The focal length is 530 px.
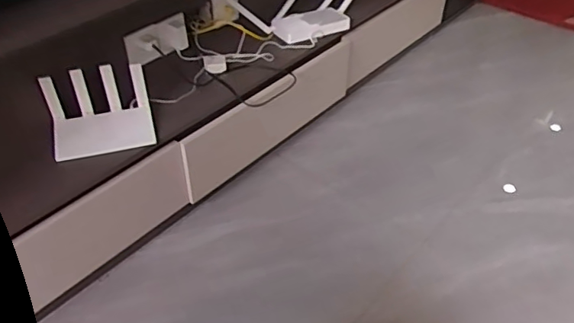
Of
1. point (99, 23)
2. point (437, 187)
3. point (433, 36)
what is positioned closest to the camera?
point (99, 23)

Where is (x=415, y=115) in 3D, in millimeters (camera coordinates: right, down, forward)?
(431, -155, 1776)

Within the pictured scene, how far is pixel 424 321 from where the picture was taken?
1.145 metres

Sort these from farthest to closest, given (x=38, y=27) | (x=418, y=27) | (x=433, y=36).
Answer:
1. (x=433, y=36)
2. (x=418, y=27)
3. (x=38, y=27)

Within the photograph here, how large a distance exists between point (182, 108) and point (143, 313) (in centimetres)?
47.8

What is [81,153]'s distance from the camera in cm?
111.3

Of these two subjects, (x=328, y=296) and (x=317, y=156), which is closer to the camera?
(x=328, y=296)

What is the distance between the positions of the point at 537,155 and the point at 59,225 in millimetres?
1324

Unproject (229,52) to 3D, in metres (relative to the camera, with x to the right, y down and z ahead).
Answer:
(-0.152, -0.289, 1.400)

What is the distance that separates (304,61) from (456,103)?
66.6 cm

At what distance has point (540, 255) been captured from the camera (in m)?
1.287

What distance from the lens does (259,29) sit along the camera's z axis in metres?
1.475

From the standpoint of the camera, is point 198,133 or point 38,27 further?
point 198,133

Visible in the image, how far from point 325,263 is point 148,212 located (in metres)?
0.431

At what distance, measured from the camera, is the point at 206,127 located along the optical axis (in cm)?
125.8

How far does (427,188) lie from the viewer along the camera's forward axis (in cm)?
148.4

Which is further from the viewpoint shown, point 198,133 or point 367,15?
point 367,15

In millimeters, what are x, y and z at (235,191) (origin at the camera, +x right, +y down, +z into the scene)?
(-144, 85, 1487)

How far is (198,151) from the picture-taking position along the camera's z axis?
1.262 metres

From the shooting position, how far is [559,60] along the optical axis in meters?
2.110

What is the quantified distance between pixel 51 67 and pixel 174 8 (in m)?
0.322

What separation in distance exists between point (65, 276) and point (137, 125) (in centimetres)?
35.7

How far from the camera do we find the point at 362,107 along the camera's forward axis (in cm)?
179.9
